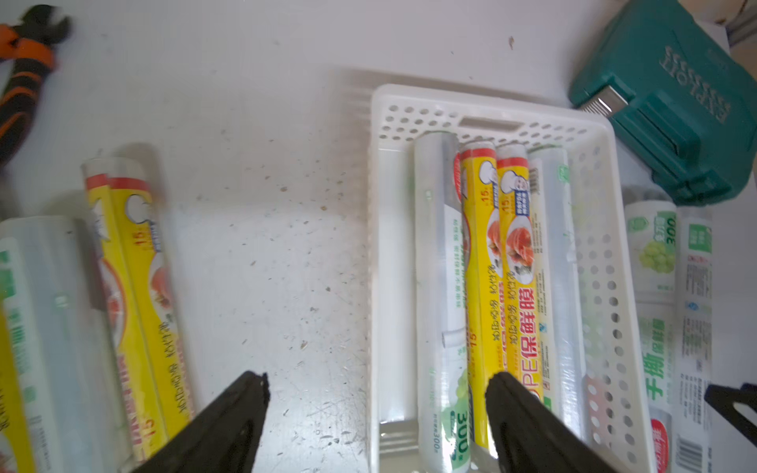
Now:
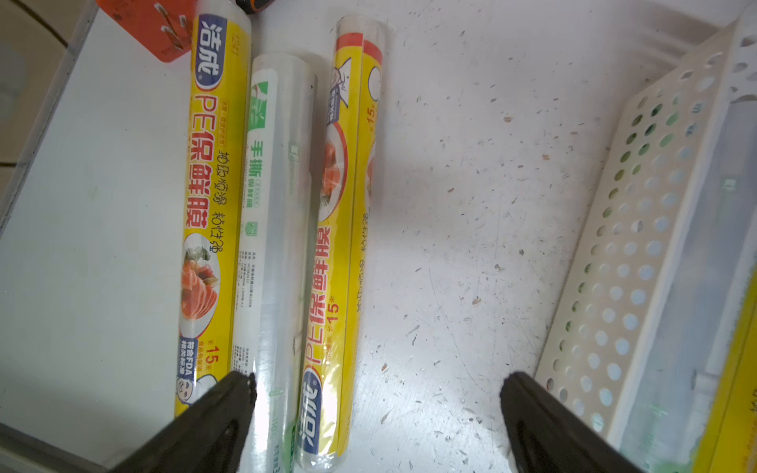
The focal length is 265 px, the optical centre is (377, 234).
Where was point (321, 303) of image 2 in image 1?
[135, 425]
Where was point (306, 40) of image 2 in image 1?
[67, 179]
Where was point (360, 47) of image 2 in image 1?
[106, 186]
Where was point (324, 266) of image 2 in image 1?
[129, 390]
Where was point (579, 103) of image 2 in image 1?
[336, 158]
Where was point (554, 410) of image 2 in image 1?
on the gripper
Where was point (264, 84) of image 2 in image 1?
[3, 254]
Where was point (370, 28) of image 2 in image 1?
[113, 166]
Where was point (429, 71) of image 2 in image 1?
[202, 170]
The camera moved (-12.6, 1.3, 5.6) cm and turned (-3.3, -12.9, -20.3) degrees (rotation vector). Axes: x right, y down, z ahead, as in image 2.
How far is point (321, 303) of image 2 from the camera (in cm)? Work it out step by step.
Same point in image 1: (135, 425)
Lens distortion: small, but non-square pixels can throw off triangulation
Depth by eye ≈ 18.8 cm
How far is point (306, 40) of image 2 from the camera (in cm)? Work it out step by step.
Same point in image 1: (67, 179)
Lens distortion: small, but non-square pixels can throw off triangulation
Depth by eye ≈ 23.4 cm
